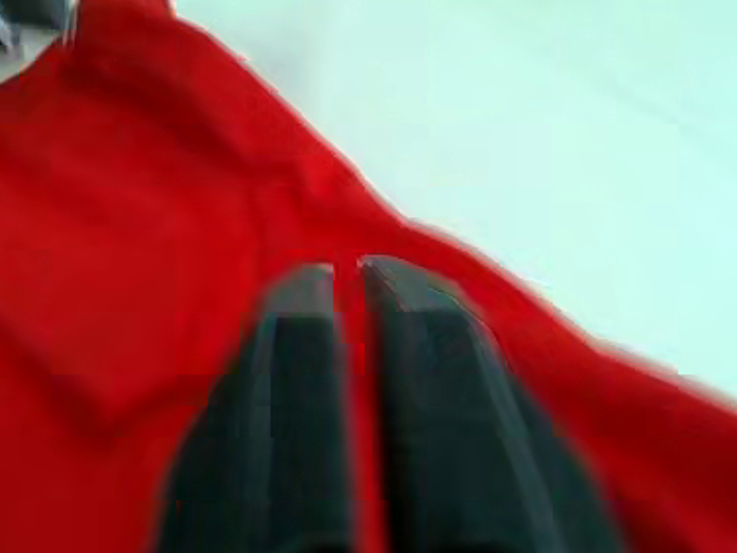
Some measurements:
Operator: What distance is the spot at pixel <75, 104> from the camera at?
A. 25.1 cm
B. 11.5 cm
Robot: A.
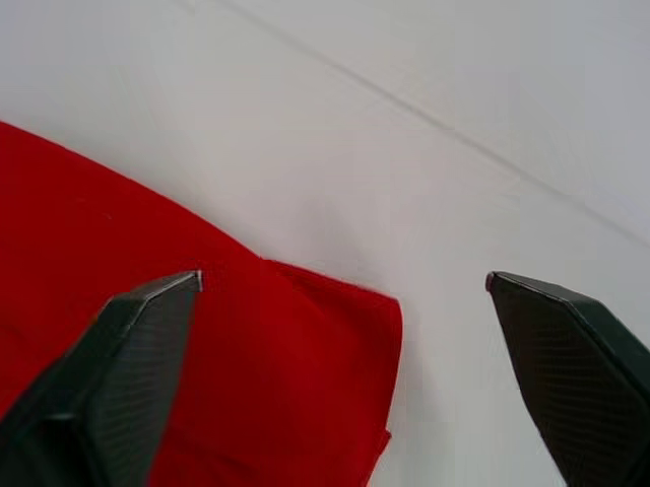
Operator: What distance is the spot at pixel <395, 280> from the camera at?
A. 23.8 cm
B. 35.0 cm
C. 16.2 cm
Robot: C.
